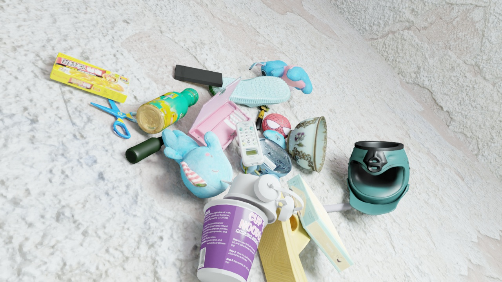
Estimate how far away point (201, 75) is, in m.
1.00
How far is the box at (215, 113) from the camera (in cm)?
90.0
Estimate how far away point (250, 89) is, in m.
1.06
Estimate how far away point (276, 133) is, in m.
1.01
